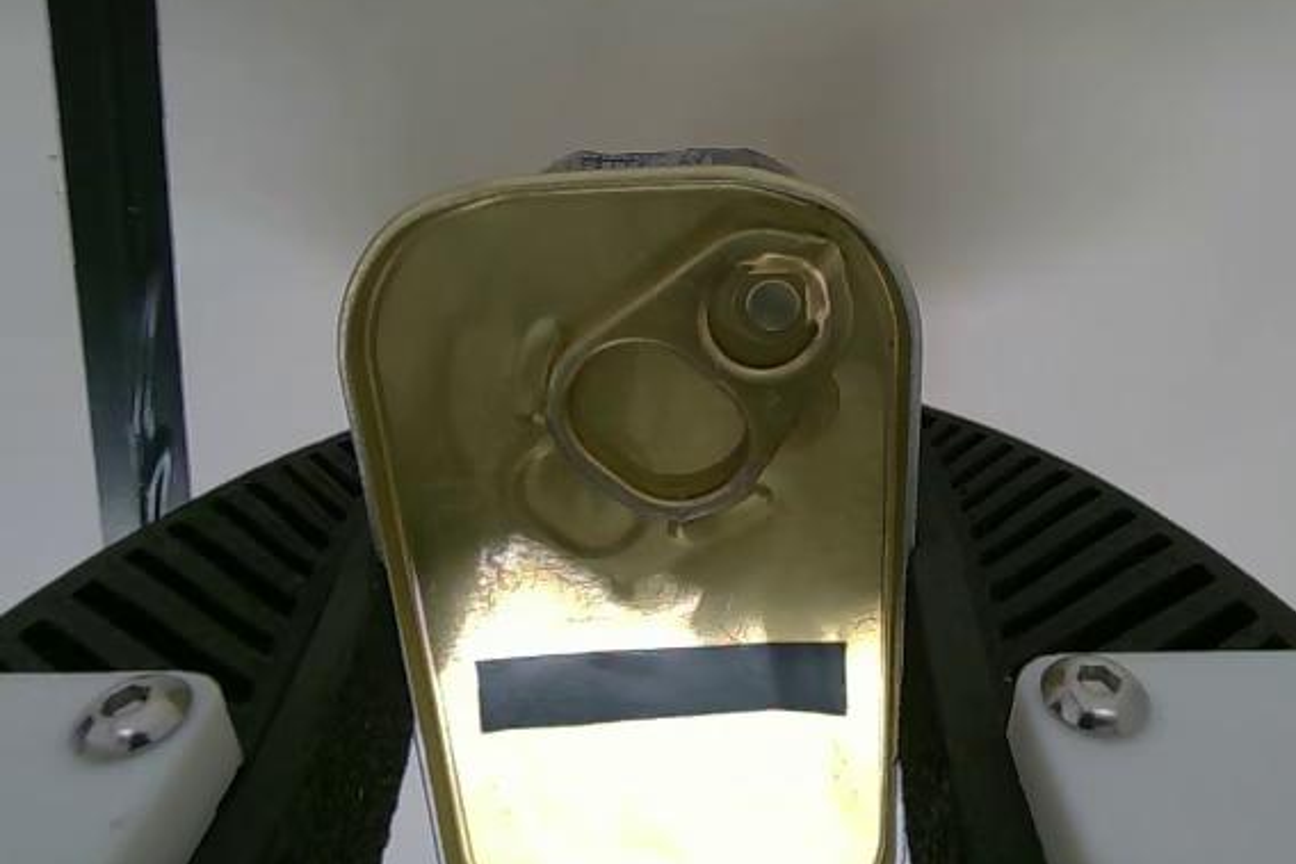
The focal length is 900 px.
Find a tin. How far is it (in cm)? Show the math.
Position in the image: (662, 580)
Edge pixels: (377, 538), (911, 538)
Apparent span = 911 − 377 = 534 px
Physical span ≈ 5.2 cm
Distance = focal length × physical span ÷ apparent span = 900 × 5.2 ÷ 534 = 8.8 cm
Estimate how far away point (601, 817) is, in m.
0.095
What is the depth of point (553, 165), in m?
0.159
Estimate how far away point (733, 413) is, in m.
0.086
